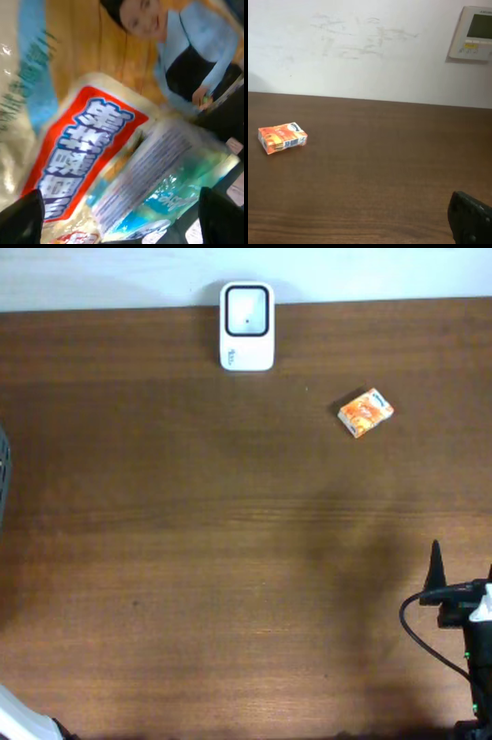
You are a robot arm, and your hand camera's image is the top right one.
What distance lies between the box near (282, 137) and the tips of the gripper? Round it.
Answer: around 31 cm
